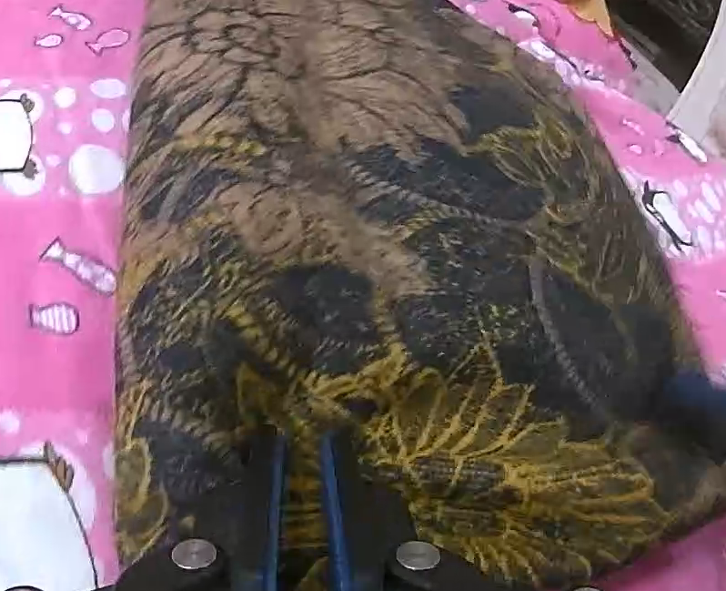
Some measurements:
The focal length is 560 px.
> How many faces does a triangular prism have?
A triangular prism has five faces: two triangles and three quadrilaterals.
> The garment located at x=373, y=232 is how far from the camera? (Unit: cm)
14.4 cm.
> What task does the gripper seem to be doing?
It seems to be handling a piece of patterned fabric, perhaps to fold it.
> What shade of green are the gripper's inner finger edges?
They aren't green; the inner edges of the gripper's fingers are blue.
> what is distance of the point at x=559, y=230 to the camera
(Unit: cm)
Looks like 18.0 cm.
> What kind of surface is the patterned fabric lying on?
A pink printed cloth or sheet
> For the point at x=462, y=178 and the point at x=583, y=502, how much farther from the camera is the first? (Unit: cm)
Close to 2.8 cm.
